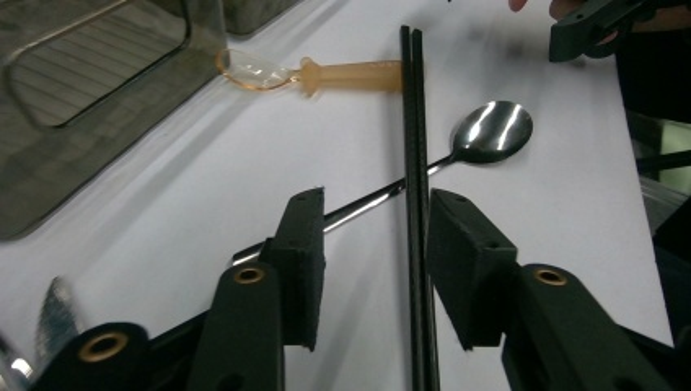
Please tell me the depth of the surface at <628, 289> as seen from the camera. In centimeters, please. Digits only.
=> 16.8
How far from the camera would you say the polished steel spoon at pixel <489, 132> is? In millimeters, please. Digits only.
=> 201
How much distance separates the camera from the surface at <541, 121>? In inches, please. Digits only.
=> 9.4
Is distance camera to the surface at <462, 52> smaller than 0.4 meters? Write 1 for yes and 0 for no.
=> 1
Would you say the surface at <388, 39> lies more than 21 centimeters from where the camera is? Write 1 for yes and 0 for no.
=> 1
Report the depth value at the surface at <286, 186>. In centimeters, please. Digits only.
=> 17.5
